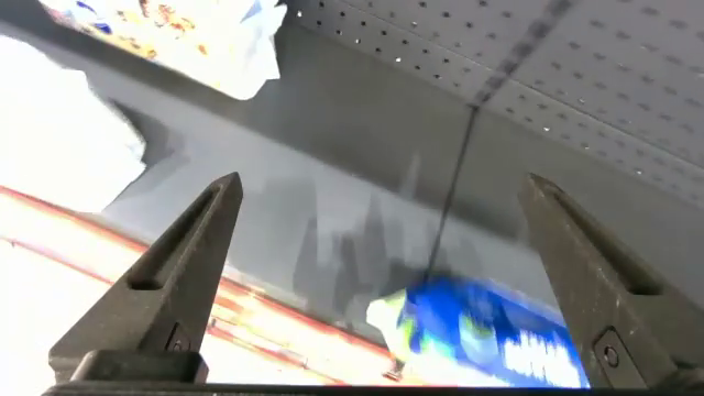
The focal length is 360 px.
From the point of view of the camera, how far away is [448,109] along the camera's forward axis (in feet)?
1.394

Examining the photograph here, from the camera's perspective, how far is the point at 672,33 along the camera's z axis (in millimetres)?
314

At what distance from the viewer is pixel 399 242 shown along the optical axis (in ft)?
1.122

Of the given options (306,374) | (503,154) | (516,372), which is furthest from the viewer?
(503,154)

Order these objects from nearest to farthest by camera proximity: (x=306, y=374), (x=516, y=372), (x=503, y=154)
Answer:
(x=516, y=372) → (x=306, y=374) → (x=503, y=154)

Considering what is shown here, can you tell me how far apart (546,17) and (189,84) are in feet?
1.143

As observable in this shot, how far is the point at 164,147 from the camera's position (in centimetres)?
33.7

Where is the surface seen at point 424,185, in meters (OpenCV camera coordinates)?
(0.081, -0.014, 0.374)

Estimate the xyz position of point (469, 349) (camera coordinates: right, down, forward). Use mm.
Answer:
(73, 88, 214)

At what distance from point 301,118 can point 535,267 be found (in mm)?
277

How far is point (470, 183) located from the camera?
0.386 meters

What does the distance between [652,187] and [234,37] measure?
49.3 centimetres

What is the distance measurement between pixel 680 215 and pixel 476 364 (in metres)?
0.387

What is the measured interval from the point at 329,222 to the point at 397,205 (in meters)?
0.071

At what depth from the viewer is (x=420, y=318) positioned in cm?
21.9

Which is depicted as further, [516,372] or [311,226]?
[311,226]

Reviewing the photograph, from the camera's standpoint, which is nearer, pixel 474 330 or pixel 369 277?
pixel 474 330

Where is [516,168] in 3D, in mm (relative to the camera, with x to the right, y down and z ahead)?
(192, -33, 406)

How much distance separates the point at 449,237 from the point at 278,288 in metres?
0.168

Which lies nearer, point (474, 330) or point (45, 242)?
point (474, 330)

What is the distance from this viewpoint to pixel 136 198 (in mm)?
315

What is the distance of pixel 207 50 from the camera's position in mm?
308

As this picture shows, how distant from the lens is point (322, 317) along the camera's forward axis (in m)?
0.302
